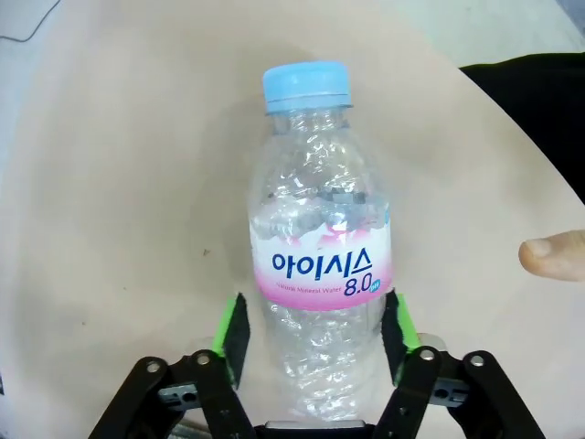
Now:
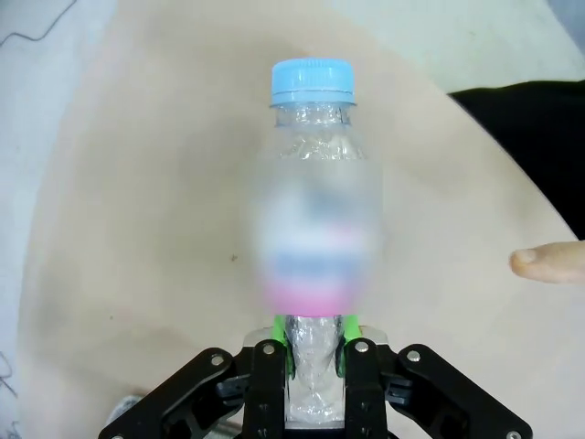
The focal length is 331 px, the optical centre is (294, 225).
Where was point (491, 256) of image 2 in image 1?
[501, 245]
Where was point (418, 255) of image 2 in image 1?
[419, 248]
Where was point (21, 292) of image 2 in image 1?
out of view
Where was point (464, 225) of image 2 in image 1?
[472, 212]
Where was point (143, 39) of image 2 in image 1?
[94, 21]
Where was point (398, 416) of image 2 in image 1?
hidden
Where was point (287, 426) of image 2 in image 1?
on the gripper
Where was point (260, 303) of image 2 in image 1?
hidden
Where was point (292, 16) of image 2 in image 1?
out of view
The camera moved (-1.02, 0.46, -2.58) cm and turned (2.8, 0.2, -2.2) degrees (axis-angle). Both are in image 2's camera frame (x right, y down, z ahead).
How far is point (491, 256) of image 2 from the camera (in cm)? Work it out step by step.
Match in image 1: (501, 245)
Lens distortion: too large to triangulate
Depth ≈ 20.6 cm
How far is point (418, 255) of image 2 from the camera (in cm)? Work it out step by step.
Match in image 1: (419, 248)
Lens distortion: too large to triangulate
Depth ≈ 19.9 cm
